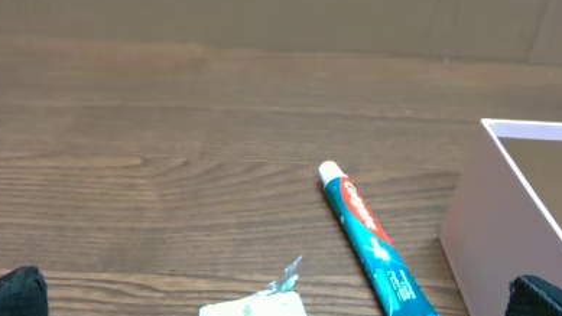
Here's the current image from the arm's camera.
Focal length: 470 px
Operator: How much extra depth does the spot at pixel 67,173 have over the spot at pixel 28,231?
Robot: Around 5.1cm
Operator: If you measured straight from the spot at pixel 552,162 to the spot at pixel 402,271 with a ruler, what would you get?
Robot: Around 11.8cm
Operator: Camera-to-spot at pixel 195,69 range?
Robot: Around 53.7cm
